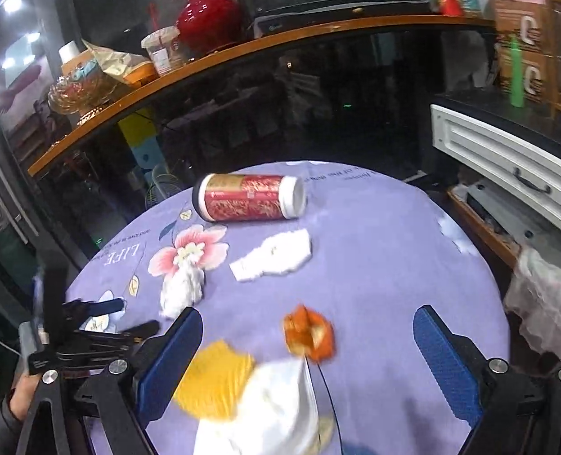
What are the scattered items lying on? They are lying on a light purple surface with a floral print.
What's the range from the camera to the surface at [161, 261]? 45.4 cm
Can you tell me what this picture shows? Two blue-padded gripper fingers reach over a purple flowered cloth scattered with a red can, crumpled white pieces, and yellow and orange items, with a cluttered curved wooden ledge behind.
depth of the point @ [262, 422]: 16.8 cm
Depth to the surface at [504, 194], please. 65.1 cm
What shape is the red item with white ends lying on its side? It is a cylinder.
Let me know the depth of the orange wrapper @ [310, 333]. 24.7 cm
